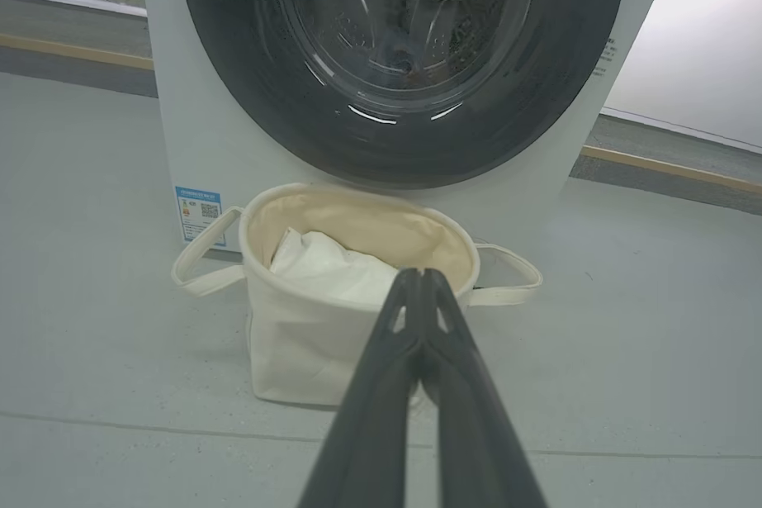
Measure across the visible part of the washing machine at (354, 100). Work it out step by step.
Actual span ≈ 59.3 cm
Opposite edges: (159, 100), (604, 100)
Apparent span = 604 − 159 = 445 px
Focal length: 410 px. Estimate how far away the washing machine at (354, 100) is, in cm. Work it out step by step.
Distance from the camera = focal length × actual span ÷ apparent span = 410 × 59.3 ÷ 445 = 54.6 cm
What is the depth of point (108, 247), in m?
0.69
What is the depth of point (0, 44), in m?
1.06
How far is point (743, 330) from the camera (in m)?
0.89
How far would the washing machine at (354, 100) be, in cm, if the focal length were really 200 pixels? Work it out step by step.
Distance from the camera = focal length × actual span ÷ apparent span = 200 × 59.3 ÷ 445 = 26.7 cm
